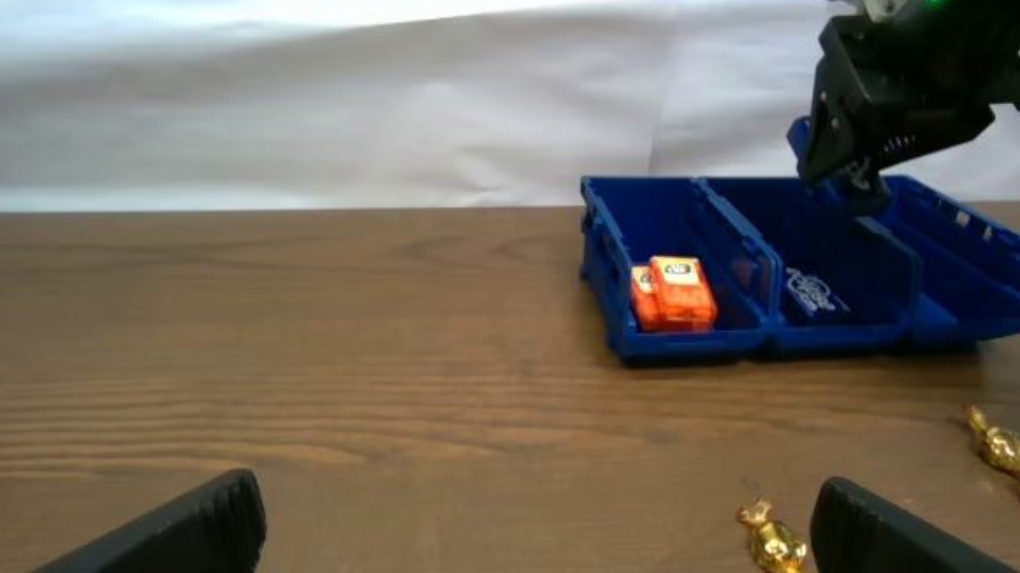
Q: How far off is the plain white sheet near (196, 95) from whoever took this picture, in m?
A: Its depth is about 0.528 m.
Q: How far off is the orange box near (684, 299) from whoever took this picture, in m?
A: Its depth is about 0.385 m.
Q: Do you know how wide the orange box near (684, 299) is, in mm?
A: About 37 mm across.
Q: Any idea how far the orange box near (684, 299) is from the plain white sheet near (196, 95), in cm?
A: Estimated: 47.9 cm.
